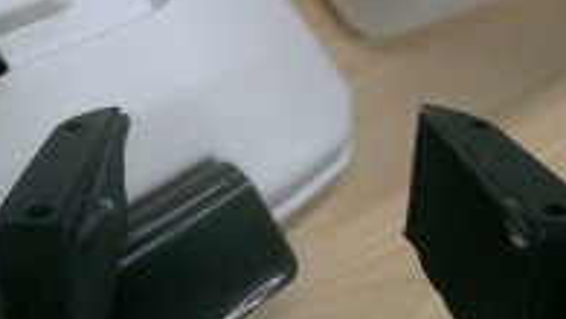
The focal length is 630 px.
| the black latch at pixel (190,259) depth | 14.8 cm |
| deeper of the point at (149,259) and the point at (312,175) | the point at (312,175) |
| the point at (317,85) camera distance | 20.5 cm |
